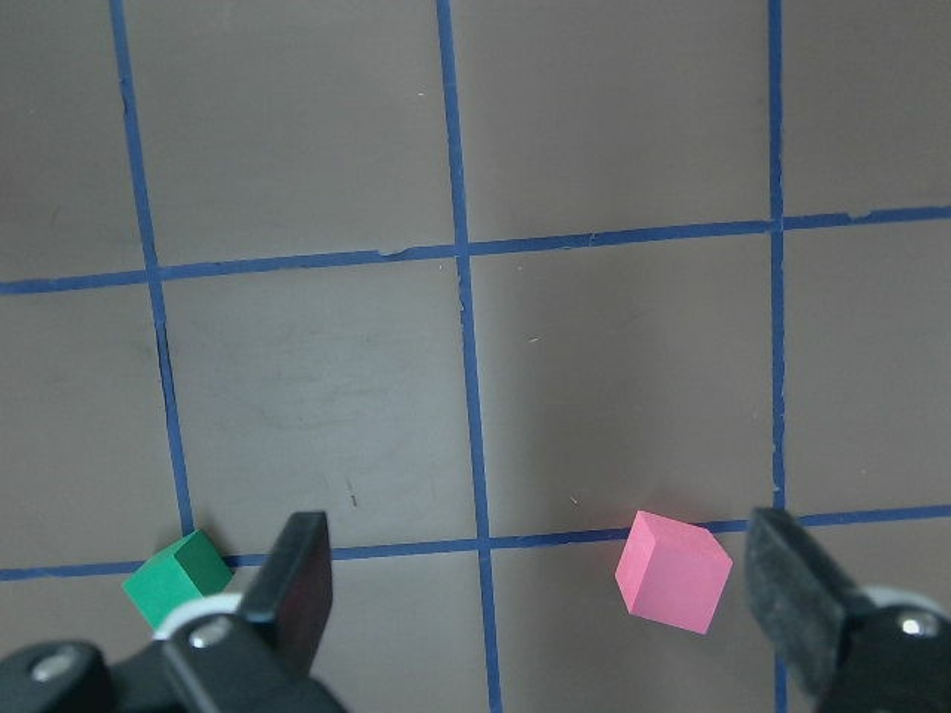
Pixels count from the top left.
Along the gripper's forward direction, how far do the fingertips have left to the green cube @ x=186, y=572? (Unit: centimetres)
32.0
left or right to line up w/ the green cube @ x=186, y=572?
left
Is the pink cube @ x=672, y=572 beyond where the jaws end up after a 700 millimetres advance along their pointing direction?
No.
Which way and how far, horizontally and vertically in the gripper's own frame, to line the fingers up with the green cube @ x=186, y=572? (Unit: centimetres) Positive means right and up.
(-24.3, -19.5)
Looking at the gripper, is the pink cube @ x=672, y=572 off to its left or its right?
right
